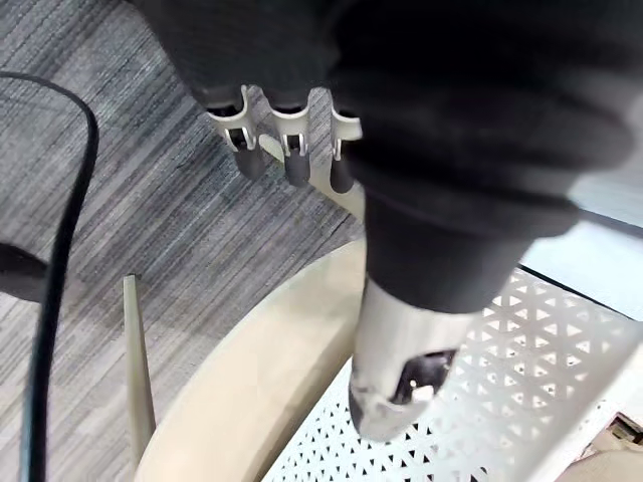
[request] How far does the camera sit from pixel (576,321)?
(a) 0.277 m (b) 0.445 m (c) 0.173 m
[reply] (c) 0.173 m
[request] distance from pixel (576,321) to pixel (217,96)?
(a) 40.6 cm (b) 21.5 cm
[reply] (b) 21.5 cm
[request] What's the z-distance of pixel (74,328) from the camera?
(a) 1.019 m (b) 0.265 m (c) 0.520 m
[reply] (c) 0.520 m
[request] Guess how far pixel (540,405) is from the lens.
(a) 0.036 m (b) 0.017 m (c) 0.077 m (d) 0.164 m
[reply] (d) 0.164 m
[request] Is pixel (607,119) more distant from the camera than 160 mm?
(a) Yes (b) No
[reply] (b) No
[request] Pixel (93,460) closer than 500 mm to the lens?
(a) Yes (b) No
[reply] (b) No
